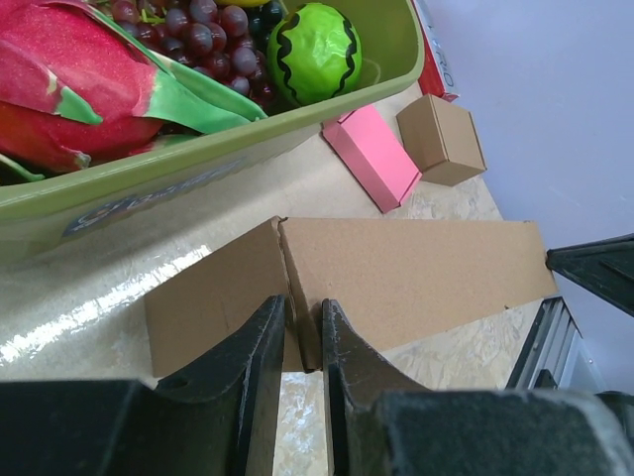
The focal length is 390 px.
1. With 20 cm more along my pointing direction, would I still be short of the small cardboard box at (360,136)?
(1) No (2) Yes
(2)
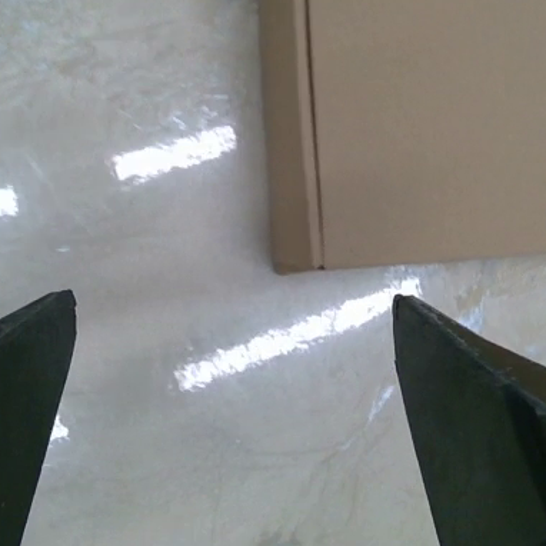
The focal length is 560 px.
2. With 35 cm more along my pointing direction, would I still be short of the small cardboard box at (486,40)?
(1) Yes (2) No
(2)
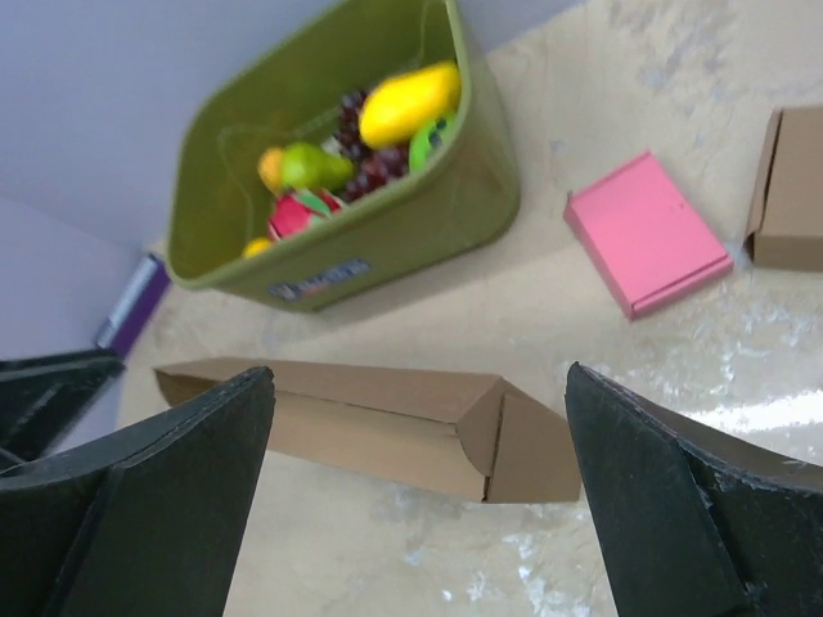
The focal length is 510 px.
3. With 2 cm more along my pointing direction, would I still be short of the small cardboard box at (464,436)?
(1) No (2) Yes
(2)
